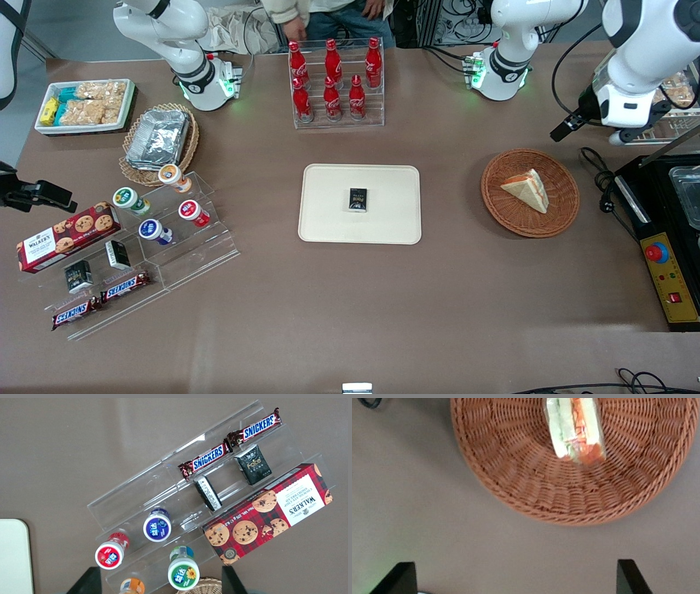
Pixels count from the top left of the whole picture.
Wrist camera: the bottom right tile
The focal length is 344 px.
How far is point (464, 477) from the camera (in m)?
0.49
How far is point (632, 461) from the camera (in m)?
0.45
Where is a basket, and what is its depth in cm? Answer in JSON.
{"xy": [497, 456], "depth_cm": 45.5}
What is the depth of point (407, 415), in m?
0.48
